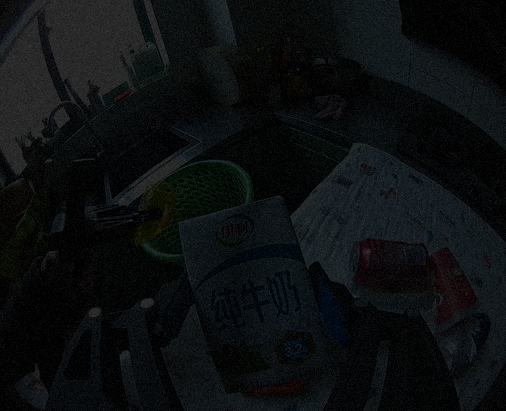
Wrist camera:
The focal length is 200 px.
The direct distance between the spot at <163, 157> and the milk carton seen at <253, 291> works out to 94 centimeters.
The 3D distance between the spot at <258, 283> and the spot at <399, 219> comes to 33 centimeters.
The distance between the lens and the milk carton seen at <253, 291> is 9 centimeters.
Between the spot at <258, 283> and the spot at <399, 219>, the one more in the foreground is the spot at <258, 283>.
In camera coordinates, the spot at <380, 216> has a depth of 30 centimeters.
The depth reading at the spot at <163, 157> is 86 centimeters.
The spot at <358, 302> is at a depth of 7 centimeters.
